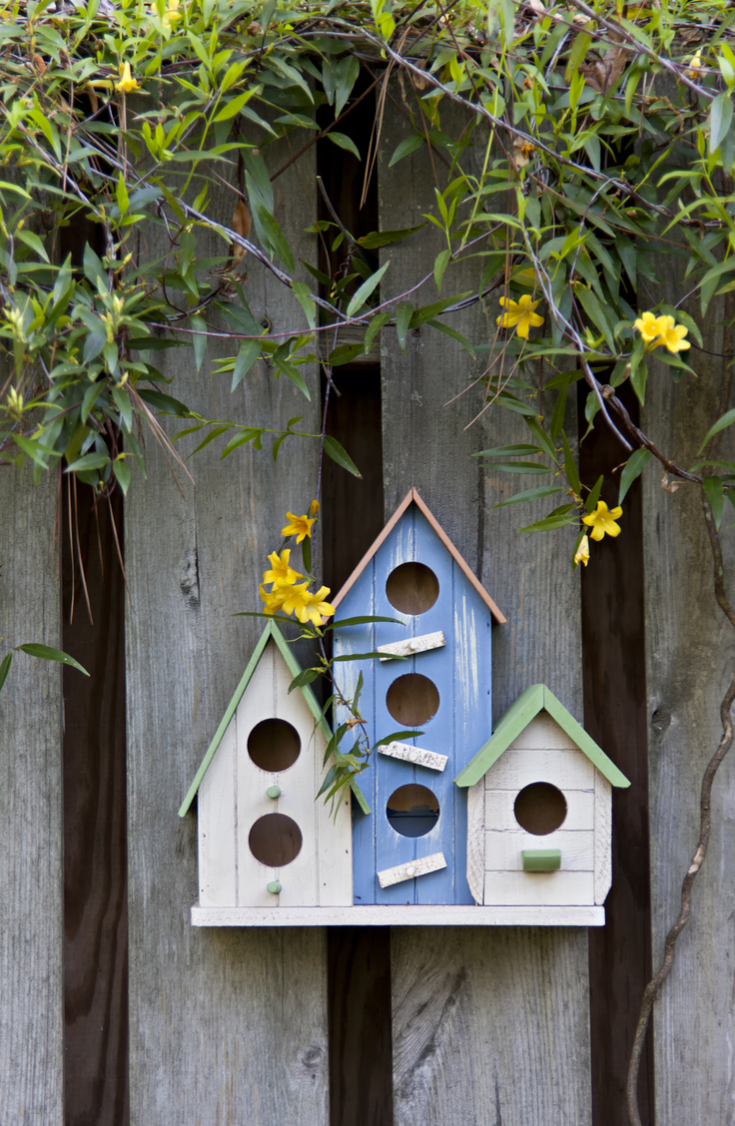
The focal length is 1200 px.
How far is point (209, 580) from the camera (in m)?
0.889
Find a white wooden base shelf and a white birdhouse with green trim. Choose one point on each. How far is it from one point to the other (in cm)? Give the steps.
White wooden base shelf: at (398, 914), depth: about 81.5 cm
White birdhouse with green trim: at (270, 800), depth: about 83.3 cm
Difference across the image: about 11.6 cm
Depth difference = 83.3 - 81.5 = 1.8 cm
Straight-line distance = sqrt(difference across the image^2 + depth difference^2) = sqrt(11.6^2 + 1.8^2) = 11.7 cm
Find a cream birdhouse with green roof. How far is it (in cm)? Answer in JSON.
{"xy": [540, 811], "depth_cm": 87.9}
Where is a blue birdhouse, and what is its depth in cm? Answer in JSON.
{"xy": [414, 702], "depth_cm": 87.3}
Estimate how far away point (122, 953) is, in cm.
90.5
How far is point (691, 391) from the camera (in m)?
0.892
